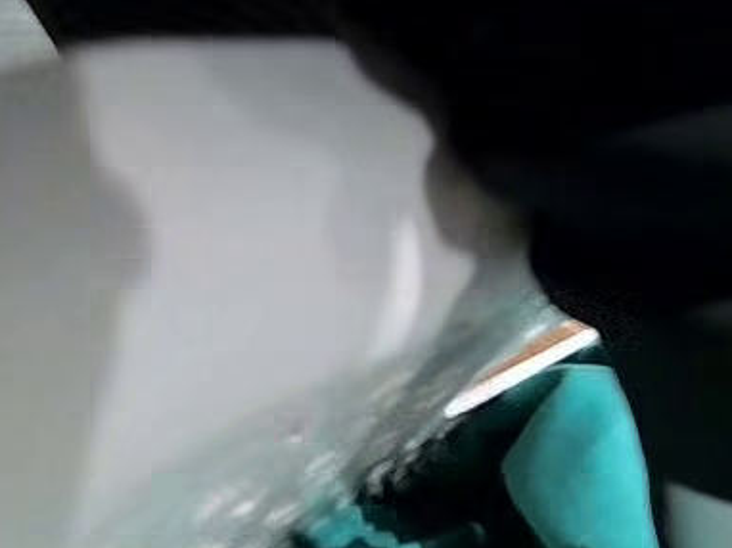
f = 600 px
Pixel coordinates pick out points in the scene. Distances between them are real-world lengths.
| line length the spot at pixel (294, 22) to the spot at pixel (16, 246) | 5.5 cm. |
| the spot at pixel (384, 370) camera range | 7.0 cm. |
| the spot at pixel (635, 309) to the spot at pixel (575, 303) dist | 0.9 cm. |
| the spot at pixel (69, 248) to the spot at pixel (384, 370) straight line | 3.9 cm. |
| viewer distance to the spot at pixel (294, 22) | 8.4 cm. |
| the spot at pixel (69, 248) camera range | 4.1 cm. |
